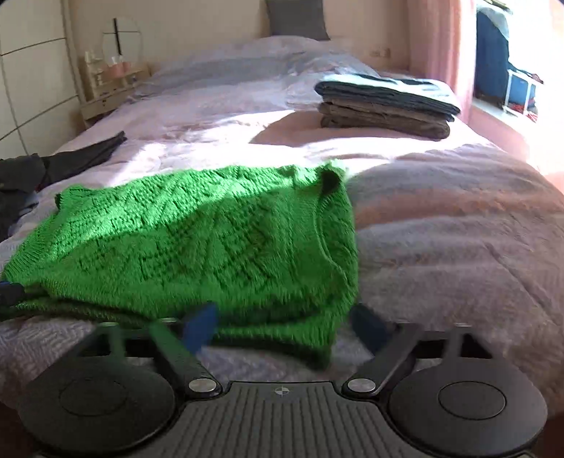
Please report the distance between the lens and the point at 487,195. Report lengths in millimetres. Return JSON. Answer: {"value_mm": 264}
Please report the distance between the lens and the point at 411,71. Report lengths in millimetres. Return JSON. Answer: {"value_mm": 1617}
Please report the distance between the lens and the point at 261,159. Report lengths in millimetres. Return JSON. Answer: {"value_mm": 444}
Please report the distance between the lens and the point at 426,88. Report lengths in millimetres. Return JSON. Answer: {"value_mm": 520}
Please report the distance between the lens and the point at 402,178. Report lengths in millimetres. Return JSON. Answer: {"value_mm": 306}
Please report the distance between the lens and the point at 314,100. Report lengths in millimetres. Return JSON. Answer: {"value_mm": 777}
